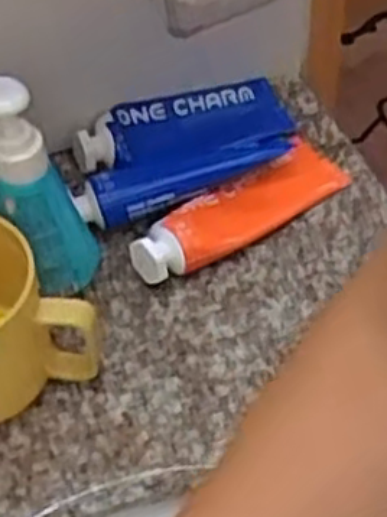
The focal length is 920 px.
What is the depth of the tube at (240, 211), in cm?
57.2
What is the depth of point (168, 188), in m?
0.57
